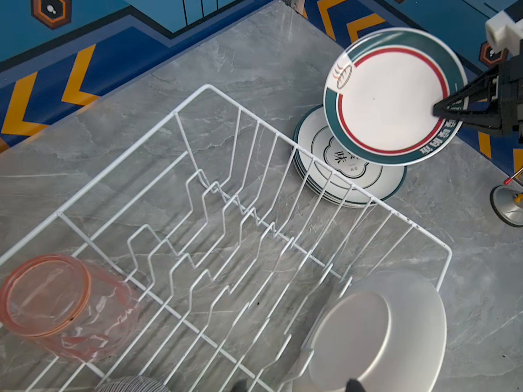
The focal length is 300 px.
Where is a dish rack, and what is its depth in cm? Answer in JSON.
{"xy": [233, 249], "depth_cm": 39.1}
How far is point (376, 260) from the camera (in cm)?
42.5
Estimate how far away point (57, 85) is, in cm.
41.2
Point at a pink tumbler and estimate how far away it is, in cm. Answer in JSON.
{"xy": [66, 304], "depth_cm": 23.1}
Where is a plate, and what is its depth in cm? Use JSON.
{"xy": [397, 71], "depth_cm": 38.9}
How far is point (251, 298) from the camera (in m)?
0.371
